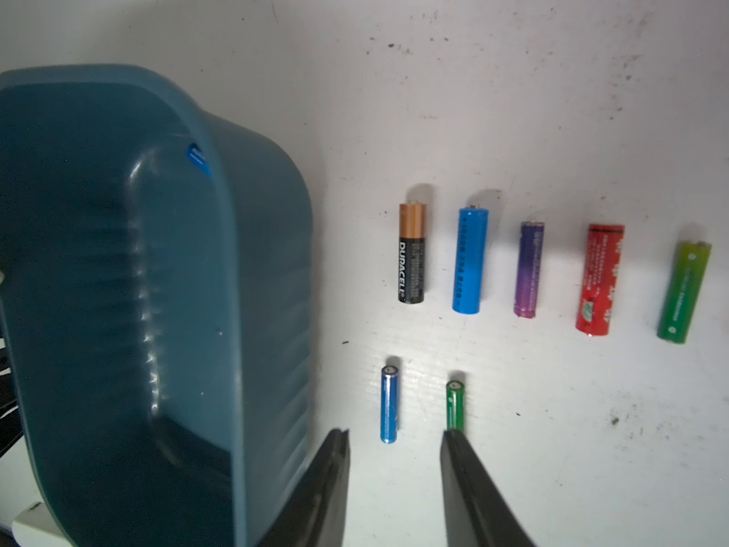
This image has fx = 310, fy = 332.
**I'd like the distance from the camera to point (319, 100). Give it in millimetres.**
163 mm

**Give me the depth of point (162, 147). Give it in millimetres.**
195 mm

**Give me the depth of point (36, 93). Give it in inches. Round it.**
6 in

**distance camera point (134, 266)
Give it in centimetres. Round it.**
22 cm

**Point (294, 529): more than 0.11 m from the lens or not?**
no

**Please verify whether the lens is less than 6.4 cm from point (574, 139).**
no

